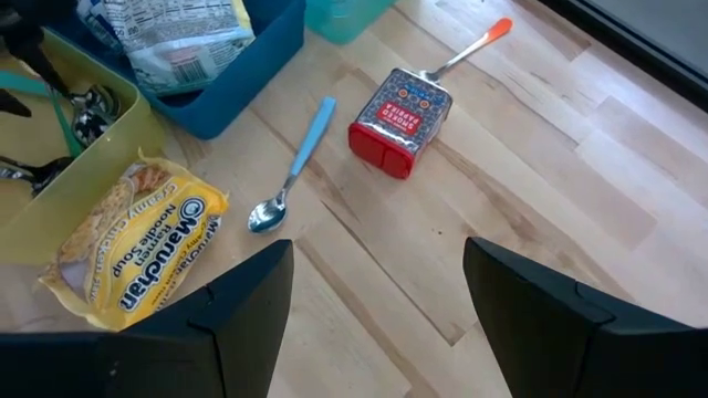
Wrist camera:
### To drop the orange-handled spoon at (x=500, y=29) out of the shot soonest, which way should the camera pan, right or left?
left

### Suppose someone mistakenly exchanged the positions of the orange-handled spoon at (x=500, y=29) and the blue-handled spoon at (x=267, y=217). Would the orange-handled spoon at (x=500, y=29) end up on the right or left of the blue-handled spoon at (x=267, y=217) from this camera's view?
left

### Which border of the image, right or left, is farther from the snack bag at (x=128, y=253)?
right

